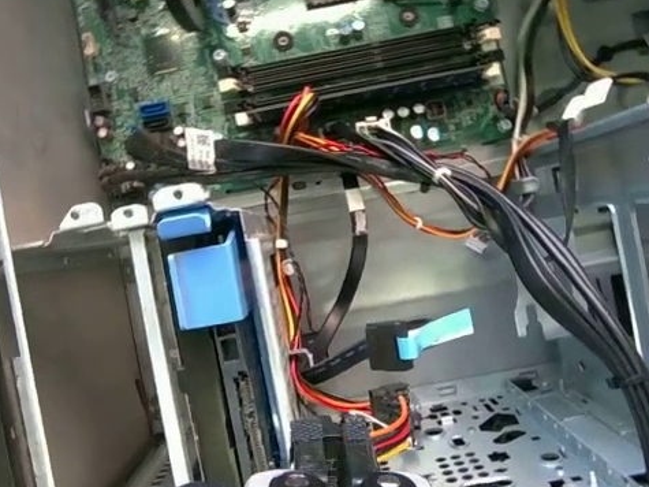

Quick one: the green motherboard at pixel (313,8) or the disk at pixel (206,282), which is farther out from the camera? The green motherboard
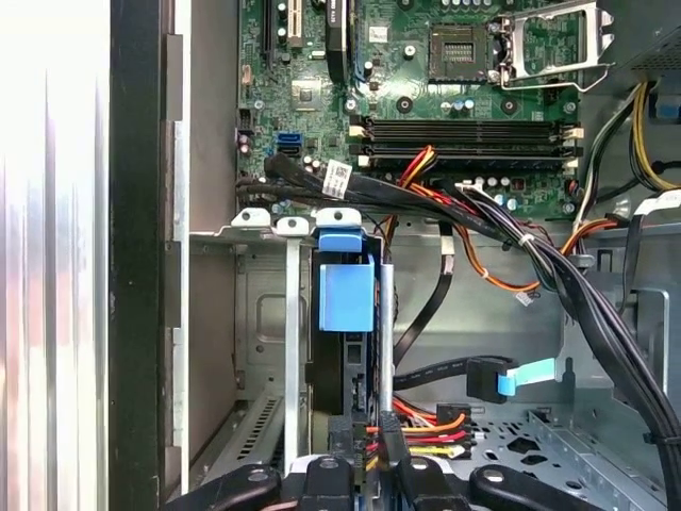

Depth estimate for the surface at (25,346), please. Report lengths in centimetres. 32.8 centimeters
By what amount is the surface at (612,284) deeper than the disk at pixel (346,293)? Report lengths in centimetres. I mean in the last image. 8.5 centimeters
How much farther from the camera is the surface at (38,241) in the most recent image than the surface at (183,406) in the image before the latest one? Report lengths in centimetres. 13.9 centimeters
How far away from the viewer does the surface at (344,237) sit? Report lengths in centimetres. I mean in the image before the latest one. 33.7 centimeters
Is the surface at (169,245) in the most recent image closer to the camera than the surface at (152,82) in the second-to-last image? Yes
